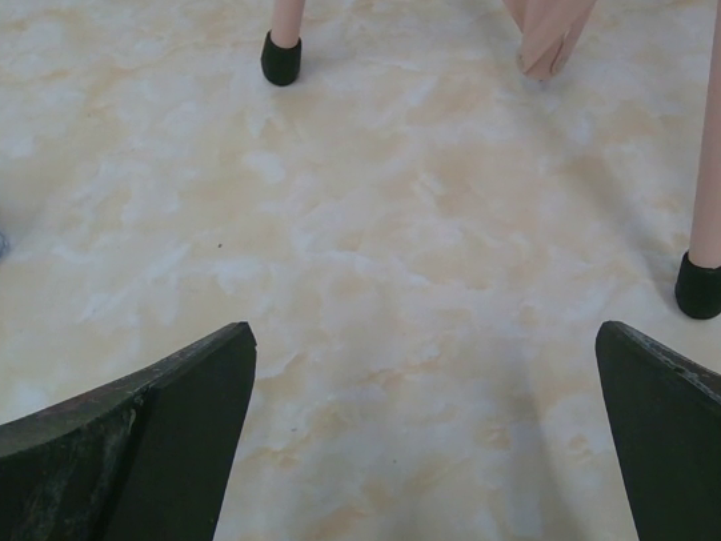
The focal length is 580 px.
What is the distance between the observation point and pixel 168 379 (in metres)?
0.108

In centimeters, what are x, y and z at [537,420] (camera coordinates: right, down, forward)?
(6.4, 5.4, 20.3)

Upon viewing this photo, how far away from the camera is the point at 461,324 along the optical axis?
0.743ft

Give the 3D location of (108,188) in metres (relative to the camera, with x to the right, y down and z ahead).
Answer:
(-0.117, -0.039, 0.288)

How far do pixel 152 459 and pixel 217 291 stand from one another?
15.3 cm

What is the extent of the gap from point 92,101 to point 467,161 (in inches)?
7.89

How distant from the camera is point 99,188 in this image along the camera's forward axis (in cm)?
28.9

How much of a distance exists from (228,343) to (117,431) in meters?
0.044

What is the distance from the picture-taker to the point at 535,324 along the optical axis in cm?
22.2

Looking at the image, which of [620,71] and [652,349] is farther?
[620,71]

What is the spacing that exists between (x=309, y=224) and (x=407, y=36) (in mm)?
131

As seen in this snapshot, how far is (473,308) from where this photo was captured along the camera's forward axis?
0.229m

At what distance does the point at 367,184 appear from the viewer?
0.268 metres

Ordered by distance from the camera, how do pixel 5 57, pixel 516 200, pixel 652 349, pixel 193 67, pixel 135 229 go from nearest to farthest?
1. pixel 652 349
2. pixel 516 200
3. pixel 135 229
4. pixel 193 67
5. pixel 5 57

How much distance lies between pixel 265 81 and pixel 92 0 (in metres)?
0.141

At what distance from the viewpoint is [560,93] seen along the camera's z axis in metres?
0.281

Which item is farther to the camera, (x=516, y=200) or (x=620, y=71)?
(x=620, y=71)

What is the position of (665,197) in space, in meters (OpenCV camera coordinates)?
(0.137, -0.033, 0.242)

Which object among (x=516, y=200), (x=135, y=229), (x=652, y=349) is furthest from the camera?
(x=135, y=229)

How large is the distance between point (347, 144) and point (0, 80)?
20.1cm

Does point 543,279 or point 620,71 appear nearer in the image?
point 543,279

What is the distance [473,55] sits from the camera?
0.301 m

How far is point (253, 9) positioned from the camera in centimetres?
34.3
